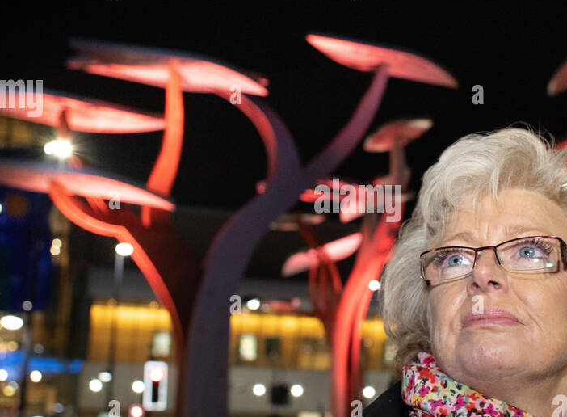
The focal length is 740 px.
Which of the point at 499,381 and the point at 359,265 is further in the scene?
the point at 359,265

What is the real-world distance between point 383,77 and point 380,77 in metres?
0.02

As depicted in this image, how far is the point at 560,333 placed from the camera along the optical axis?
143 centimetres

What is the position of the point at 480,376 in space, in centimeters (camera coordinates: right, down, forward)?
(38, 32, 138)

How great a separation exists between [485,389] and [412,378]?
0.14 metres

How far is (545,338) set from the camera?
4.58 ft

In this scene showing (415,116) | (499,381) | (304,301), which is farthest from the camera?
(304,301)

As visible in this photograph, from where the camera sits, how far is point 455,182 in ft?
5.21

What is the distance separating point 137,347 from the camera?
14896mm

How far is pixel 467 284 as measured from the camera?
145 centimetres

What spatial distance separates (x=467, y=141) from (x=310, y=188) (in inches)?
217

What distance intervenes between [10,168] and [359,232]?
5571 millimetres

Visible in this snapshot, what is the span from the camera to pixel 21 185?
21.6 ft

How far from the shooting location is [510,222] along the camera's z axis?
1.51 metres

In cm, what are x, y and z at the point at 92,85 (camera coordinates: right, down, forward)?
(-179, -116, 731)

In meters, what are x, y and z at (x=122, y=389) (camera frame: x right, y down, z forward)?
(-3.08, 3.49, 14.53)

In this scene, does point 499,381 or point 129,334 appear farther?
point 129,334

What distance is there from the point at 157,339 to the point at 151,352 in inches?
52.6

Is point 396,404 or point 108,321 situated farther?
point 108,321

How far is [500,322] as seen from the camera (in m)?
1.39

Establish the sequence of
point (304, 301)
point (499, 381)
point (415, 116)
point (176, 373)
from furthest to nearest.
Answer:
point (304, 301), point (415, 116), point (176, 373), point (499, 381)

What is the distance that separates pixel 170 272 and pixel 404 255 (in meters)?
5.26

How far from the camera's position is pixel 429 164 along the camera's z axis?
9383mm
